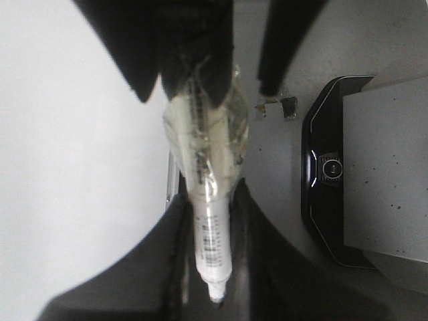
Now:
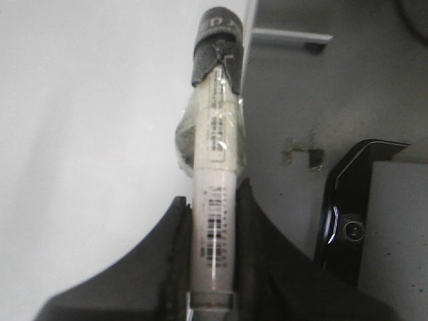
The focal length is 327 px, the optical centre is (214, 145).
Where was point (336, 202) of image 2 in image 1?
[313, 145]
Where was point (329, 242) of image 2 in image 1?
[312, 185]
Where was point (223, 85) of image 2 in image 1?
moved
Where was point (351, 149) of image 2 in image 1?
[322, 91]
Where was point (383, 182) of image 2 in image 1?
[354, 114]
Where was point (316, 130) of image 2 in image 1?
[286, 79]
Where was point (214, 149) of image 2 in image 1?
moved
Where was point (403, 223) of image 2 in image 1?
[376, 148]
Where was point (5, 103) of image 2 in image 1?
out of view
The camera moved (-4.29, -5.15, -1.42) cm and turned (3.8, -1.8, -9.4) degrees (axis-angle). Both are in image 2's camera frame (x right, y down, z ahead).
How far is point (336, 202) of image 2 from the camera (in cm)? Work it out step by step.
In image 1: (313, 145)
Lens distortion: small
With the camera's turn undone = (313, 145) rotated by (-3.8, 1.8, 9.4) degrees = (322, 184)
Parallax in y = 184 - 202 = -18 px
Pixels from centre = 184 - 145 = 39 px
Depth = (focal length * move down - pixels from centre * move ahead) / parallax = (327 * (-5.15) - 39 * (-1.42)) / (-18) = (-1684.05 - (-55.38)) / (-18) = -1628.67 / (-18) = 90.5 cm
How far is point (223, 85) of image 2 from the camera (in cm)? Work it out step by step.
In image 1: it moved, so can't triangulate
Depth by eye: about 12.2 cm
